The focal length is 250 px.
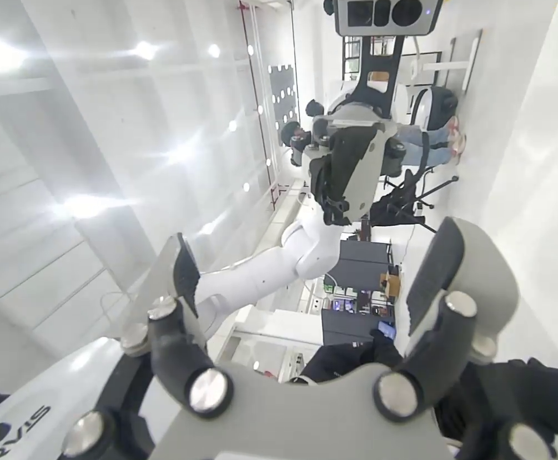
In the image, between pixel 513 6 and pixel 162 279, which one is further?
pixel 513 6

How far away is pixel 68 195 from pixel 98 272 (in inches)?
53.07

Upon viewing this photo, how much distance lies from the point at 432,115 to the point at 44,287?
5.614 m

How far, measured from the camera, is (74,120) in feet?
13.228

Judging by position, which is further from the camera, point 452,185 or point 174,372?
point 452,185

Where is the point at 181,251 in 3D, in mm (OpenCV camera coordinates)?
(-39, 8, 106)

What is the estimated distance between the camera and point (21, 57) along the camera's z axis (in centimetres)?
352.1

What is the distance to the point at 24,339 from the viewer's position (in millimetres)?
4033

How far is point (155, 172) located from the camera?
16.354 feet

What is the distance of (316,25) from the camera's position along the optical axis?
18.794ft

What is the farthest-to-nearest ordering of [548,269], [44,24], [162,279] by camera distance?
[44,24] → [548,269] → [162,279]

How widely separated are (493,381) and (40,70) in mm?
5399

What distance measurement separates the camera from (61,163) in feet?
13.173

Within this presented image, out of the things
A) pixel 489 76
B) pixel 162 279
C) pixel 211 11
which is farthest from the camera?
pixel 211 11

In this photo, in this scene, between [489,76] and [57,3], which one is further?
[57,3]

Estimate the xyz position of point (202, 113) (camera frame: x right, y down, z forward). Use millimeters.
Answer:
(-1671, -2623, 5592)

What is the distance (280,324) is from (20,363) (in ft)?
13.313

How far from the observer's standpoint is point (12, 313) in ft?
12.771

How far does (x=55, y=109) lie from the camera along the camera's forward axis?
385.4 centimetres

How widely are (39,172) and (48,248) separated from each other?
3.649 feet

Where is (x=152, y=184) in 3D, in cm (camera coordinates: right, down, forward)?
(-237.3, -89.4, 498.8)

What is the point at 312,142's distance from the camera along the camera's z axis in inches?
7.52

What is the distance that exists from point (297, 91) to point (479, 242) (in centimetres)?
754.6
